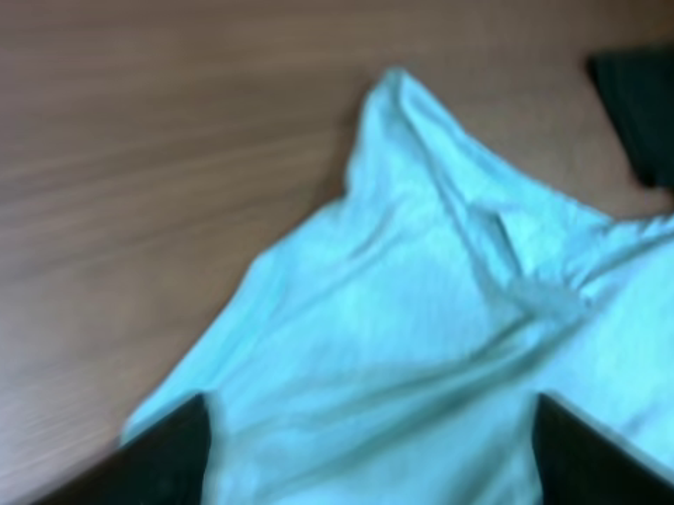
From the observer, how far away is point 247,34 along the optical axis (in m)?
0.335

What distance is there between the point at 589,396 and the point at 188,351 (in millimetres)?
291

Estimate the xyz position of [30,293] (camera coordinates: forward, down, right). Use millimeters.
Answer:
(259, 22, -165)

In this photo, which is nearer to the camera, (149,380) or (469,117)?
(149,380)

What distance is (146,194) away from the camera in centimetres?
28.8

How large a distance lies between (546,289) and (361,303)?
0.510 feet

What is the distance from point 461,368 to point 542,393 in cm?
6.5

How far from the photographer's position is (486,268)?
33.8cm

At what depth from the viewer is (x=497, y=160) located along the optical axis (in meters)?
0.350

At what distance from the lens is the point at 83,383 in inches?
10.02

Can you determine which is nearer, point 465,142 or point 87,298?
point 87,298

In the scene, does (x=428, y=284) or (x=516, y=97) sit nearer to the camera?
(x=428, y=284)

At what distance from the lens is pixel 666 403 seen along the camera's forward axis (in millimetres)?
352

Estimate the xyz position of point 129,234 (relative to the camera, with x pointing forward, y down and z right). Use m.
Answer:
(0.280, -0.010, -0.122)

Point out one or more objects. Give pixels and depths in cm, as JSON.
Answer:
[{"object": "blue cloth", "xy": [487, 323], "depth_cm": 32.7}]

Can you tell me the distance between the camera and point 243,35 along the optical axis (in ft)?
1.094

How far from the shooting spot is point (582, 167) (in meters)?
0.392

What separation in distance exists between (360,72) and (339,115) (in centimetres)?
4.5
